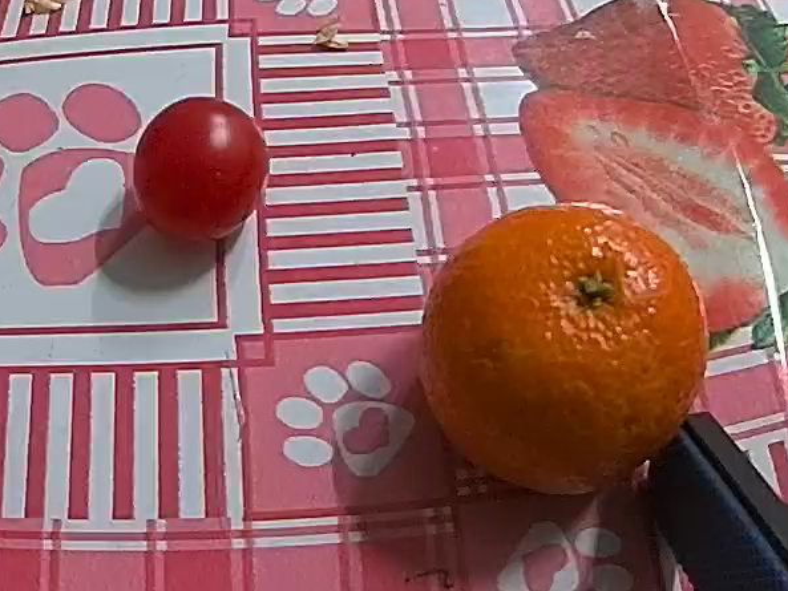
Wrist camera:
Where should a robot be, right or left of the cherry tomato at pixel x=202, y=153, to push it away from the side edge of the picture it's nearest? -> Left
What sign is the mandarin at pixel x=564, y=339's horizontal offset from centre if leftward counts as positive, positive or negative? -> Negative
Would it be false to say the cherry tomato at pixel x=202, y=153 is to the left of the mandarin at pixel x=564, y=339 from the camera's view? -> No
